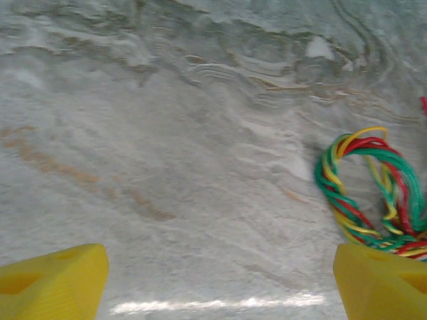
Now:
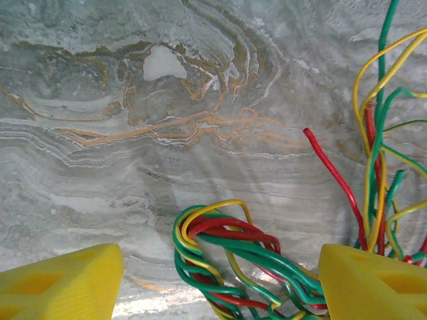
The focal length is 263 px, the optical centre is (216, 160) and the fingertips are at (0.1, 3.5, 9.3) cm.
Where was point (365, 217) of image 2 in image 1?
out of view
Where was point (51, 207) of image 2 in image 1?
[239, 127]
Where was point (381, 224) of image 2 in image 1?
out of view
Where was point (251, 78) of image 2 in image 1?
[373, 67]
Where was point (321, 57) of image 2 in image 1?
[420, 61]
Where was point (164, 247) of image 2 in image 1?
[306, 170]
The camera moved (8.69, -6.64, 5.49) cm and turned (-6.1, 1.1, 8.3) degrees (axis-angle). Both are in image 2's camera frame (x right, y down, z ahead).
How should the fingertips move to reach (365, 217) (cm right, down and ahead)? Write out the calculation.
In image 1: out of view, so can't triangulate
Estimated depth ≈ 14.0 cm
Right of the camera = (x − centre x) × depth ÷ focal length = (365 − 216) × 14.0 ÷ 263 = 7.9 cm
Down from the camera = (y − centre y) × depth ÷ focal length = (217 − 160) × 14.0 ÷ 263 = 3.0 cm
Offset = (right, down, depth) − fingertips = (7.9, 3.0, 14.0) − (0.1, 3.5, 9.3) = (7.8, -0.5, 4.7) cm
Is that point where the fingertips would close? no
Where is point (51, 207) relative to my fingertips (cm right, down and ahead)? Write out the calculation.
In image 1: (239, 127)
Lens distortion: small
Corrected for the turn = (239, 127) rotated by (6.1, -1.1, -8.3) degrees = (227, 96)
Disparity in x = 227 − 51 = 176 px
Pixels from centre = 227 − 216 = 11 px
Depth = (focal length × move right − pixels from centre × move ahead) ÷ disparity = (263 × 8.69 − 11 × 5.49) ÷ 176 = (2285.47 − 60.39) ÷ 176 = 2225.08 ÷ 176 = 12.6 cm
Right of the camera = (x − centre x) × depth ÷ focal length = (51 − 216) × 12.6 ÷ 263 = -7.9 cm
Down from the camera = (y − centre y) × depth ÷ focal length = (207 − 160) × 12.6 ÷ 263 = 2.3 cm
Offset = (right, down, depth) − fingertips = (-7.9, 2.3, 12.6) − (0.1, 3.5, 9.3) = (-8.0, -1.2, 3.3) cm
Is that point where the fingertips would close? no
